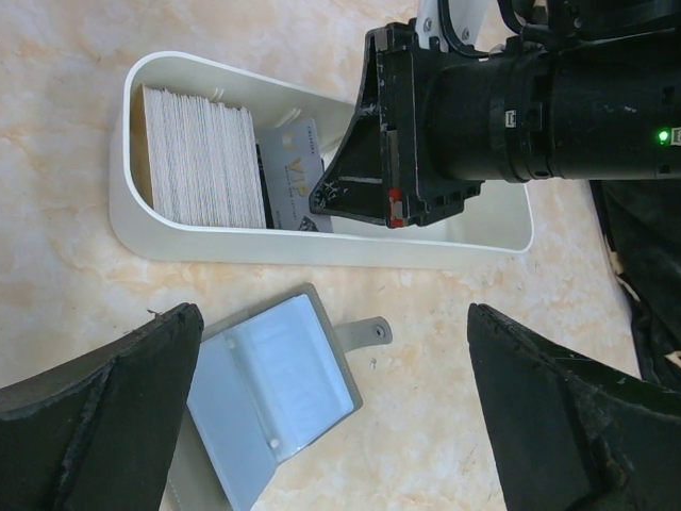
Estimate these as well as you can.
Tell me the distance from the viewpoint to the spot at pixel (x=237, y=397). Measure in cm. Around 28.1 cm.
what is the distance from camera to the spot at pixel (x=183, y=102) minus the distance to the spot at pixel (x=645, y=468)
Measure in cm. By about 20.5 cm.
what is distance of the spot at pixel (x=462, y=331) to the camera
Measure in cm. 44.3 cm.
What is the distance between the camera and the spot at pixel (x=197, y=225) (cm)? The spot at pixel (x=197, y=225) sits about 25.5 cm away.
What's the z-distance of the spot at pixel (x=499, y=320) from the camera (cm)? About 12.5 cm from the camera.
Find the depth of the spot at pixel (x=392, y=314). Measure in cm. Somewhere near 39.8 cm.
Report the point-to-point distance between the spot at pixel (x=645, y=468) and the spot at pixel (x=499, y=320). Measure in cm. I'd say 6.2 cm.
